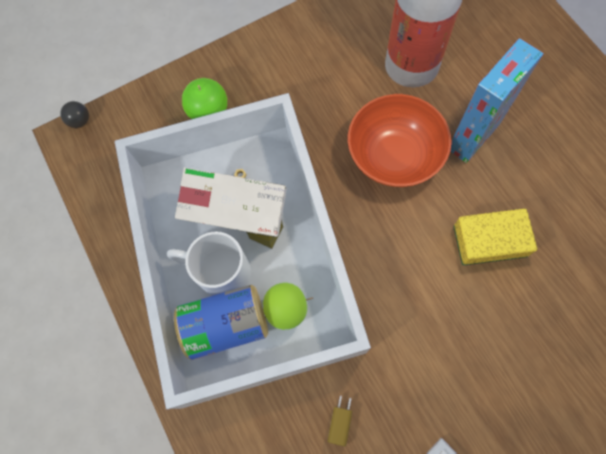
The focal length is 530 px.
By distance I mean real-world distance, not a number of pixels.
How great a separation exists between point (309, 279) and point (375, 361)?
0.479ft

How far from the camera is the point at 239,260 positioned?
2.531 feet

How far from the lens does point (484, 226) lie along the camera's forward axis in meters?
0.738

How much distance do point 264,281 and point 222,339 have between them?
0.386ft

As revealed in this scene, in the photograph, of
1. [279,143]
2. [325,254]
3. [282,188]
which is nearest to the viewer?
[282,188]

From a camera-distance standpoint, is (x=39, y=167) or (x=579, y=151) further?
(x=39, y=167)

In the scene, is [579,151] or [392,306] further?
[579,151]

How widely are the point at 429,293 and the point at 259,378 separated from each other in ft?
0.879

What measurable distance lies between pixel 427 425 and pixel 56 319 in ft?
4.334

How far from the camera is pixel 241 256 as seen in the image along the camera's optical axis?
0.697m

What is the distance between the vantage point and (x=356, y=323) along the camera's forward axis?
66.8 centimetres

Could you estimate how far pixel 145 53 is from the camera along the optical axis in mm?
1934

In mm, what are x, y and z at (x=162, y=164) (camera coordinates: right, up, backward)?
(-220, 98, -830)

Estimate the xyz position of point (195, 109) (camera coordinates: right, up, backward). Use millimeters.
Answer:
(-162, 178, -801)

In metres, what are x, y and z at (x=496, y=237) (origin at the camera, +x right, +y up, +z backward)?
(0.267, -0.015, -0.732)

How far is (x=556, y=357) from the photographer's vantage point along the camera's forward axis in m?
0.716

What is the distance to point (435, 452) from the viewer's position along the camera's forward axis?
67.4 cm

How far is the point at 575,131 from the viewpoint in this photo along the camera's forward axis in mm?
819

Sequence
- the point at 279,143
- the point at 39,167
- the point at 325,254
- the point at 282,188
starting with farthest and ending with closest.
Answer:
1. the point at 39,167
2. the point at 279,143
3. the point at 325,254
4. the point at 282,188

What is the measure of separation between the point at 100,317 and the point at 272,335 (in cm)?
107.5

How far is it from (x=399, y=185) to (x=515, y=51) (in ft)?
0.734

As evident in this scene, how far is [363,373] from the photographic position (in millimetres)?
721
